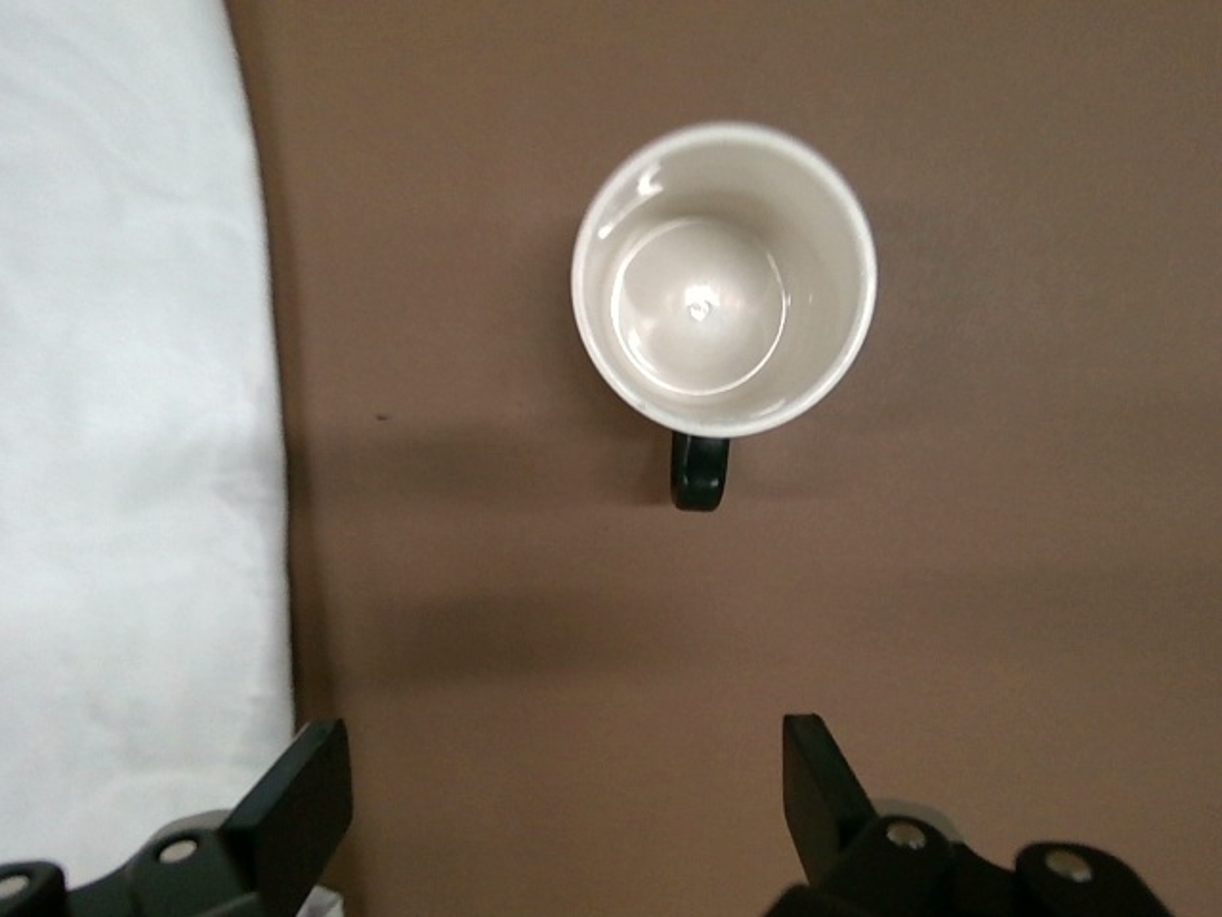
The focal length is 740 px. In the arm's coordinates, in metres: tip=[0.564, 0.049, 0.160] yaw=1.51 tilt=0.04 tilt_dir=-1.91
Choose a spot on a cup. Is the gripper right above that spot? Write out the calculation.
Cup: at (728, 272)
Going straight down, the gripper lands at: (603, 558)
Gap right in the image ≈ 0.054 m
Gap up in the image ≈ 0.121 m
Image right, in the arm's axes = (cos(yaw), sin(yaw)) = (cos(1.51), sin(1.51)) = (0.061, 0.998)
Image up, in the arm's axes = (-sin(yaw), cos(yaw)) = (-0.998, 0.061)
Move = gap right × image right + gap up × image up = 0.054 × (0.061, 0.998) + 0.121 × (-0.998, 0.061) = (-0.117, 0.061) m
Target = tip + move = (0.564, 0.049) + (-0.117, 0.061) = (0.447, 0.110) m
Length of the move = √((-0.117)² + 0.061²) = 0.132 m
Lined up (within 0.02 m)? 0.132 ≥ 0.02, so no
